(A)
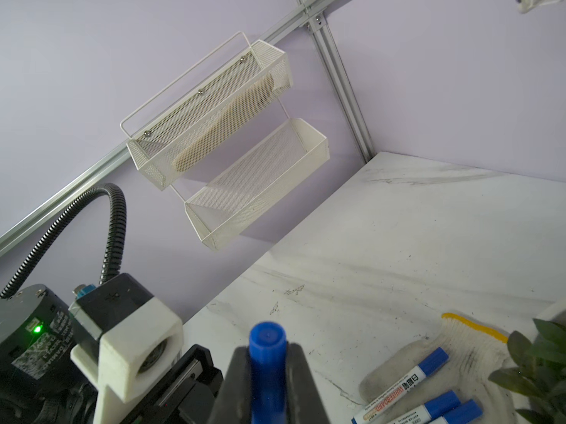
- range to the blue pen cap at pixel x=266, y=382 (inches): 3
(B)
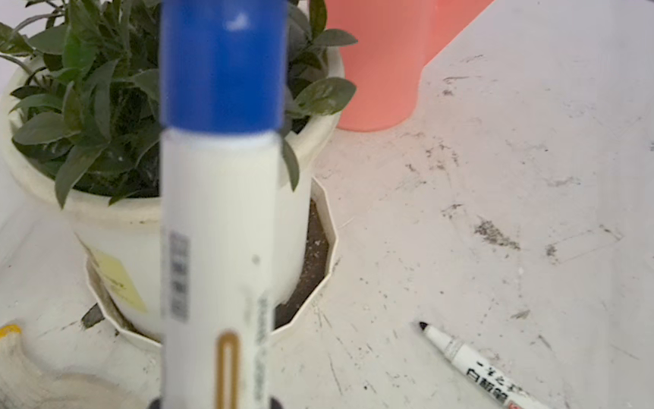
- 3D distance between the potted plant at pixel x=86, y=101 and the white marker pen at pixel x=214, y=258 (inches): 6
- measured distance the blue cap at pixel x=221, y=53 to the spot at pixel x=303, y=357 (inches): 11
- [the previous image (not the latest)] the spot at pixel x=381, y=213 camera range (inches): 22
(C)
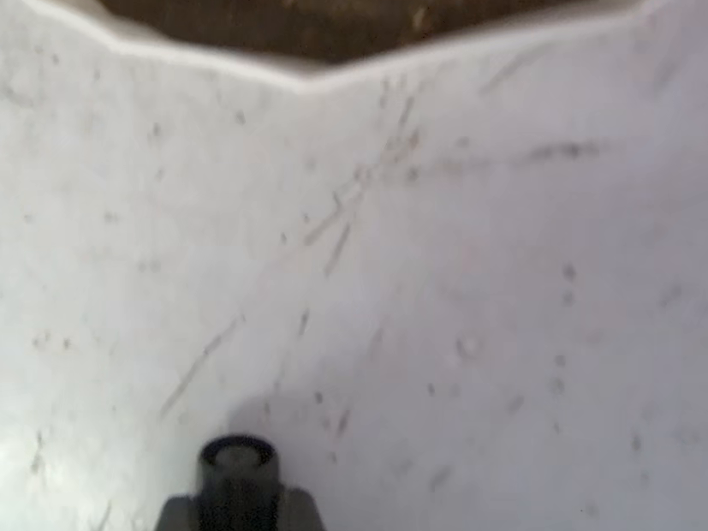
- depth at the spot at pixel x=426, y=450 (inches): 4
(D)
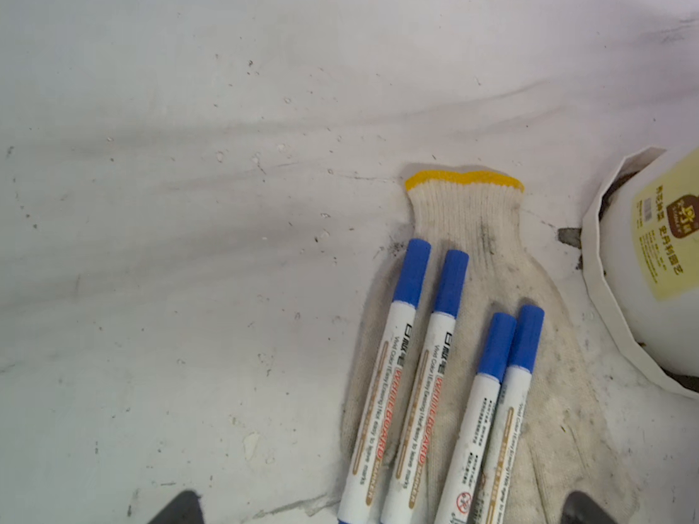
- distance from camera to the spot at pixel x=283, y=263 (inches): 9
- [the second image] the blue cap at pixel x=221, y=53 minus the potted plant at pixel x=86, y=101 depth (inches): -5
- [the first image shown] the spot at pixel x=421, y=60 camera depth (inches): 19
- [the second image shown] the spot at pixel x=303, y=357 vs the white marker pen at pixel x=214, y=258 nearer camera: white marker pen at pixel x=214, y=258
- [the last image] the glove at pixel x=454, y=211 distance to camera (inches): 10
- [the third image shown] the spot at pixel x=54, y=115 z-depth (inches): 3
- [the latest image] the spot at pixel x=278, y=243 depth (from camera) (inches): 9
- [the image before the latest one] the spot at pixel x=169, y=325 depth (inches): 4
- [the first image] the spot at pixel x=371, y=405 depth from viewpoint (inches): 13
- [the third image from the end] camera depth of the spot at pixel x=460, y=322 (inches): 13
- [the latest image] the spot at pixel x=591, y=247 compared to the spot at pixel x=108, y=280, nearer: spot at pixel x=108, y=280
